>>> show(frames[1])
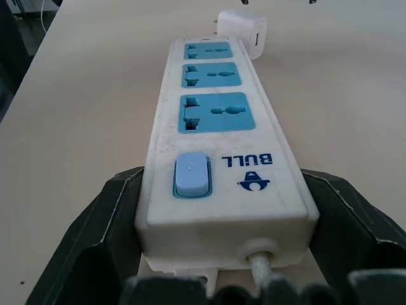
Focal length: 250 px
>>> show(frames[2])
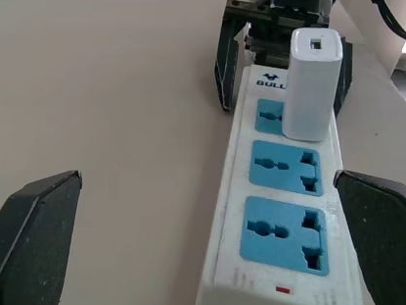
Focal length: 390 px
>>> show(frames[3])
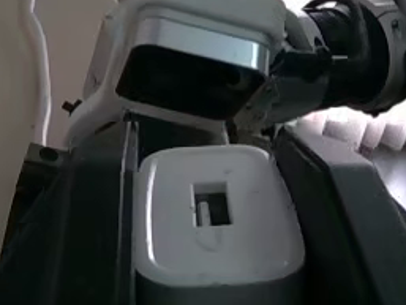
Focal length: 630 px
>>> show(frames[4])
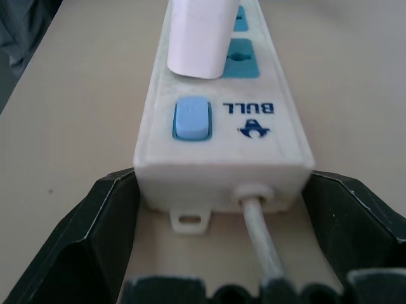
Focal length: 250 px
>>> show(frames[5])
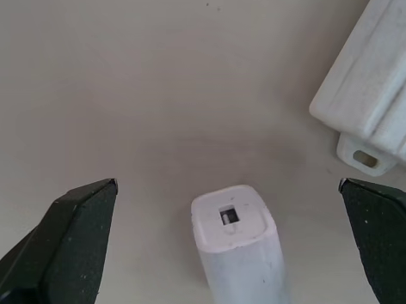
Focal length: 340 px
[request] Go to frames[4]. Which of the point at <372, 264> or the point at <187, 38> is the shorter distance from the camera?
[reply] point at <372, 264>
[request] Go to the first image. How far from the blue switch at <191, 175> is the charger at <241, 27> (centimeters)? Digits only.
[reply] 18.5
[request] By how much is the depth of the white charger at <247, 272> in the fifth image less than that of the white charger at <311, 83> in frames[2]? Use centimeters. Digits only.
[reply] 8.4
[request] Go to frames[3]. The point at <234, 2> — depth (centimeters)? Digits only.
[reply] 17.1
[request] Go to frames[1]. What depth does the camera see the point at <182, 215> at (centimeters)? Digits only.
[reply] 7.0
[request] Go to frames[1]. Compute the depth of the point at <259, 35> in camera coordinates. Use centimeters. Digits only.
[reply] 22.7
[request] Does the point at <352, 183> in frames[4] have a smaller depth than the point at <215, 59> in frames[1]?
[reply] yes
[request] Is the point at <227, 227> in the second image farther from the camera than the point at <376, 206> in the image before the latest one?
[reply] yes
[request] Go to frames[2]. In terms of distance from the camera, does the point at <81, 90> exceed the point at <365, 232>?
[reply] yes
